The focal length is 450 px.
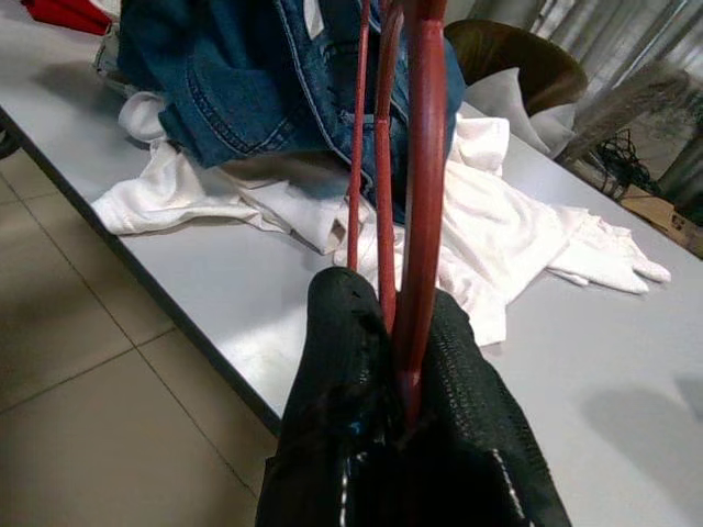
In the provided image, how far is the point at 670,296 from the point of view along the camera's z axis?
1.791 ft

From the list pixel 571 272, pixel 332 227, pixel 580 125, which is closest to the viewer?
pixel 332 227

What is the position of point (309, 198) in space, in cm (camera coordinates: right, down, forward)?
(-3.3, -4.9, 34.8)

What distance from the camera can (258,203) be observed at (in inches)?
13.24

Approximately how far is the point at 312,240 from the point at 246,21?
6.04 inches

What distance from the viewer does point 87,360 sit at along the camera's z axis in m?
0.951

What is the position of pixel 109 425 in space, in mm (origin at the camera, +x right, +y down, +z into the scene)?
(-485, 330, 882)

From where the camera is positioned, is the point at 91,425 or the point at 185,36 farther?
the point at 91,425

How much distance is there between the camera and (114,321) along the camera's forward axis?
3.425 feet

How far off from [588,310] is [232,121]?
0.383m

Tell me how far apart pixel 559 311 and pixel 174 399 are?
32.78 inches

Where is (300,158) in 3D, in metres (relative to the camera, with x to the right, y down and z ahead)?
(-0.041, -0.082, 0.357)

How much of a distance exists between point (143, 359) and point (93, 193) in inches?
31.55

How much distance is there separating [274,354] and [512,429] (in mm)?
223

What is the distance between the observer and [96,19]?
47.5 centimetres

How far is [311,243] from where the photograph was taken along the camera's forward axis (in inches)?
13.42

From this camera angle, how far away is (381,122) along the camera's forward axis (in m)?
0.142

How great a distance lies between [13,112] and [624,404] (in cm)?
53.7

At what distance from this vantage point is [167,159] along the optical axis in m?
0.324

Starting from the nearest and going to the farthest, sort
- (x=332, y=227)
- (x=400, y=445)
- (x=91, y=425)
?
(x=400, y=445), (x=332, y=227), (x=91, y=425)

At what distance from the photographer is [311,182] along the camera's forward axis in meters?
0.354

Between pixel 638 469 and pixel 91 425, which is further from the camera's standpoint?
pixel 91 425

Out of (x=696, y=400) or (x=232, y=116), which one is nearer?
(x=232, y=116)
